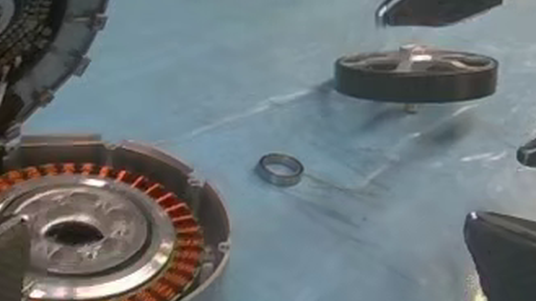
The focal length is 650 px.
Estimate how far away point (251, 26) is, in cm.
43.3
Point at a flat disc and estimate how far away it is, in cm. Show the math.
Location: (414, 75)
Opposite edges: (334, 74), (497, 74)
Size in pixels = 497 − 334 = 163 px
Real size ≈ 7.9 cm
Depth = focal length × real size ÷ size in pixels = 650 × 7.9 ÷ 163 = 31.5 cm
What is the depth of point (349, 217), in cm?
25.5
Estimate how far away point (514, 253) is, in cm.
8.8
